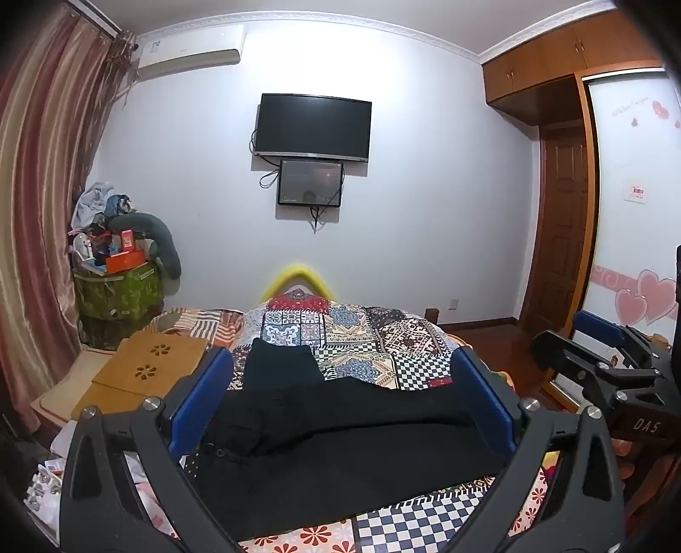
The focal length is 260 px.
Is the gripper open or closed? open
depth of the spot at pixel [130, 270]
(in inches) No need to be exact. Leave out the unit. 44
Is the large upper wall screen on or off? off
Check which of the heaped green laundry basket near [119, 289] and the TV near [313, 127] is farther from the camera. TV
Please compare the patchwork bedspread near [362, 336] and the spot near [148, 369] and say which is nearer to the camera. spot near [148, 369]
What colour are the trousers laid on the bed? black
